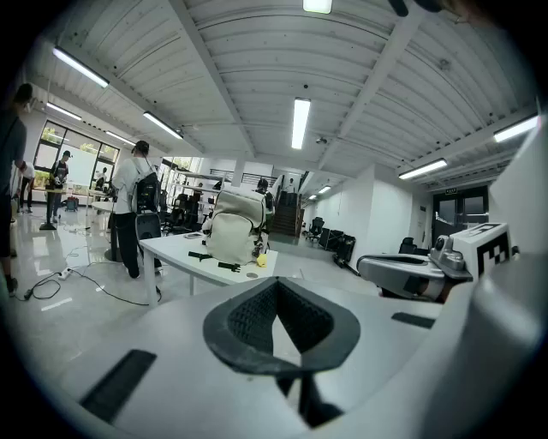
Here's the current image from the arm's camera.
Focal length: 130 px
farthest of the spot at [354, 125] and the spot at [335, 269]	the spot at [335, 269]
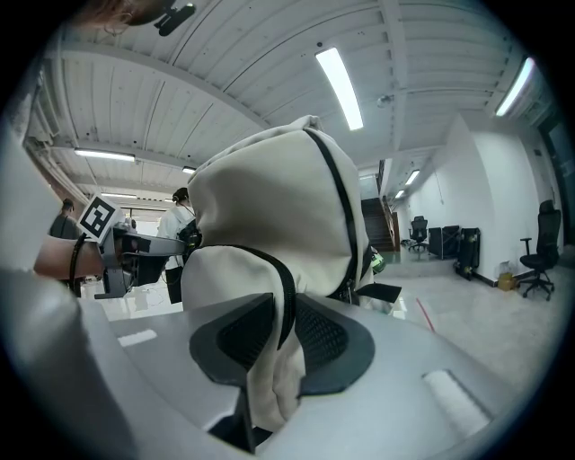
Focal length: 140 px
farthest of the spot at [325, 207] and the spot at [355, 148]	the spot at [355, 148]
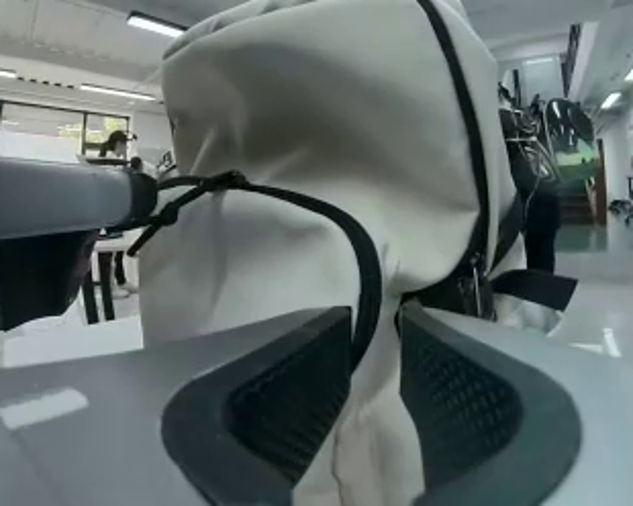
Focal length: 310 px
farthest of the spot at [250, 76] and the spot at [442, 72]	the spot at [250, 76]
